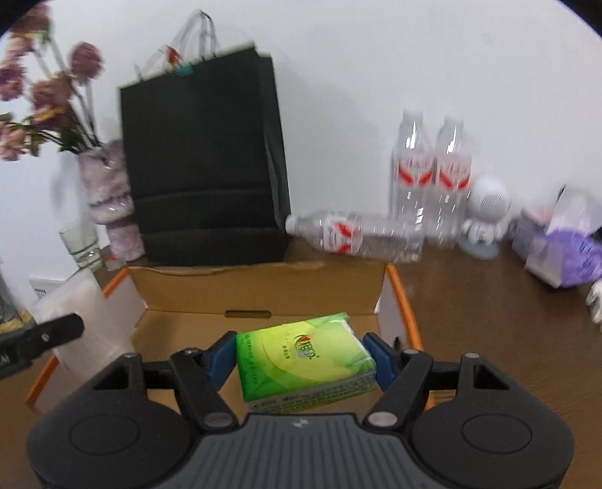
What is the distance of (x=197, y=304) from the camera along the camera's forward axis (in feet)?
1.12

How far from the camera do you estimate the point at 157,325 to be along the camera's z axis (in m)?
0.33

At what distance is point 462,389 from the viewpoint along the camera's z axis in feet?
0.21

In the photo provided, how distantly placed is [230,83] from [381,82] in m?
0.24

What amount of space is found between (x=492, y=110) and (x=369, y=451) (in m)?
0.53

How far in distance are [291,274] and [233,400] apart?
14.4cm

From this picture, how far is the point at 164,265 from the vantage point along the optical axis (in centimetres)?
46.3

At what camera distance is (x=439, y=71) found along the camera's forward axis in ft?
1.08

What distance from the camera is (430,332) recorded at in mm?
294

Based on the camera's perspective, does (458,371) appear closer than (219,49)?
Yes

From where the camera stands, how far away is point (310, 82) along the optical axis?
0.38m

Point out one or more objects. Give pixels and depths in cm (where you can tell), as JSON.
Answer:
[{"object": "purple pack", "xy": [564, 252]}, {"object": "green tissue pack", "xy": [301, 357], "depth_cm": 12.1}]

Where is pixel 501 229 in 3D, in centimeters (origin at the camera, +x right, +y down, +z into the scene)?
(40.7, -8.5, 46.1)

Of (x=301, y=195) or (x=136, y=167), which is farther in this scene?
(x=301, y=195)

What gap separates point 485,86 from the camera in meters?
0.32

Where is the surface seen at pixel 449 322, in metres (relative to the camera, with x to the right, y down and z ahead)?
(0.179, 0.062, 0.303)

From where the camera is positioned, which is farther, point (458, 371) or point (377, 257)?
point (377, 257)

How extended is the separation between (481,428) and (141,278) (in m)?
0.38
